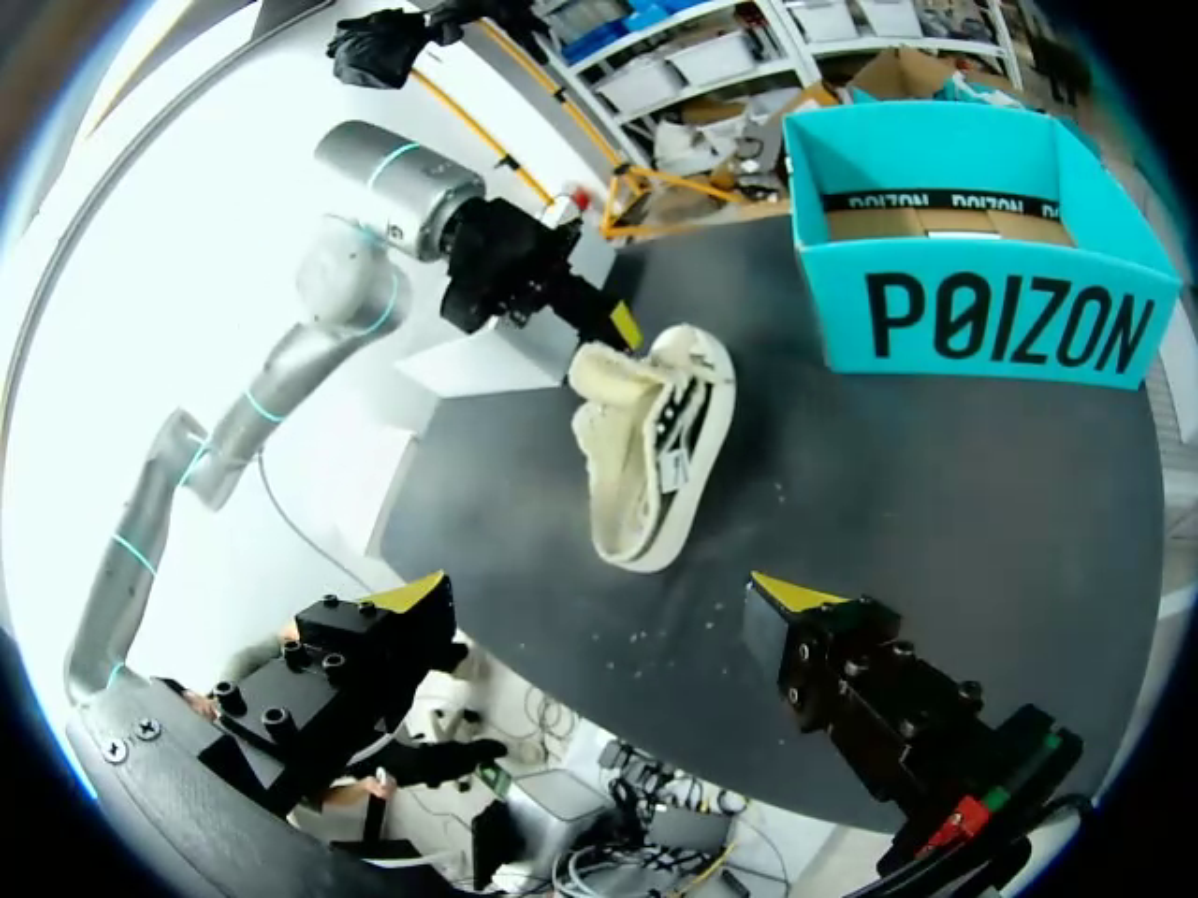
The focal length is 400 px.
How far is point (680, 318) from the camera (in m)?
0.492
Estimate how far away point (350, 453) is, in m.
1.411
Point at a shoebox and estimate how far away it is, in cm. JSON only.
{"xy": [912, 260], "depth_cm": 18.3}
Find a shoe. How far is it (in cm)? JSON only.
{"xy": [650, 425], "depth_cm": 32.5}
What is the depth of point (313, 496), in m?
1.292
